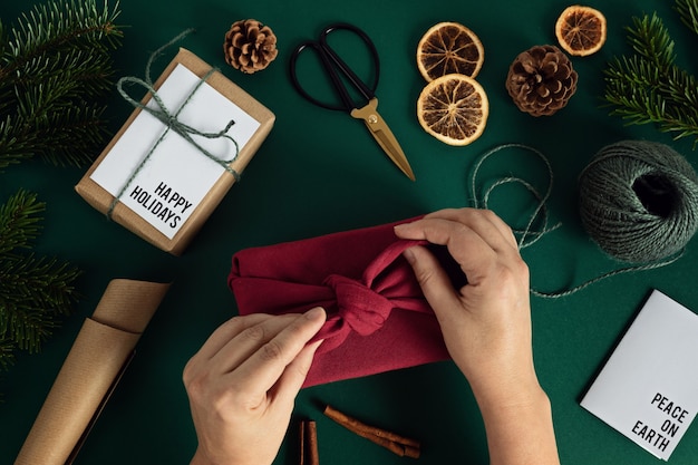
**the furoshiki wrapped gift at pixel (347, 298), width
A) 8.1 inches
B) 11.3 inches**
A)

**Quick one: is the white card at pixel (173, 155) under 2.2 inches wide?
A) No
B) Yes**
A)

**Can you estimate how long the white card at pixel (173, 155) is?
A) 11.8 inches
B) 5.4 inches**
B)

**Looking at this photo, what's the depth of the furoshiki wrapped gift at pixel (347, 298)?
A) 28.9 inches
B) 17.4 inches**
A)

